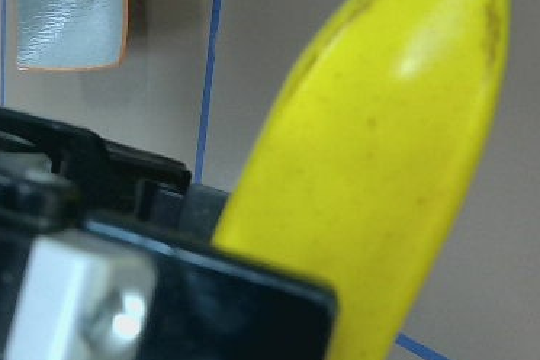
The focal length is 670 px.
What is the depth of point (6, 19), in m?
0.900
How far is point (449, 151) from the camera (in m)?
0.100
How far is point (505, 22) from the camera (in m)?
0.100
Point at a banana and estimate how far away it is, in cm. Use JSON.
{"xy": [347, 196], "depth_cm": 10.4}
